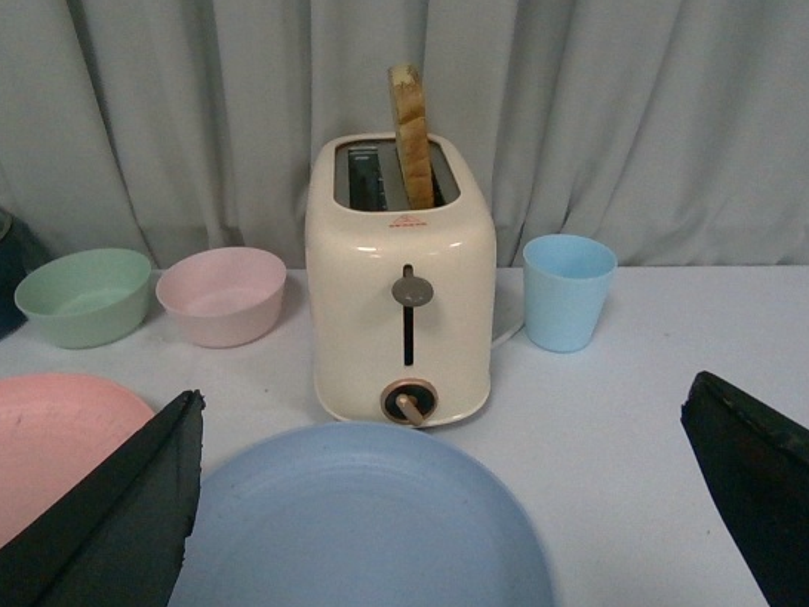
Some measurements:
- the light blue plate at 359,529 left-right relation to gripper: left
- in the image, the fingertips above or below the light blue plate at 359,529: above
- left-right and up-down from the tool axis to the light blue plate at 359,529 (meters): 0.02 left, then 0.25 down
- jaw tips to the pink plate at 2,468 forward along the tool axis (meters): 0.20
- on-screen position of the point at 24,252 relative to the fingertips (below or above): above
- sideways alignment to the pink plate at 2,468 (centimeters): 26 left
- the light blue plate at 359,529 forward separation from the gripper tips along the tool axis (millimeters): 153
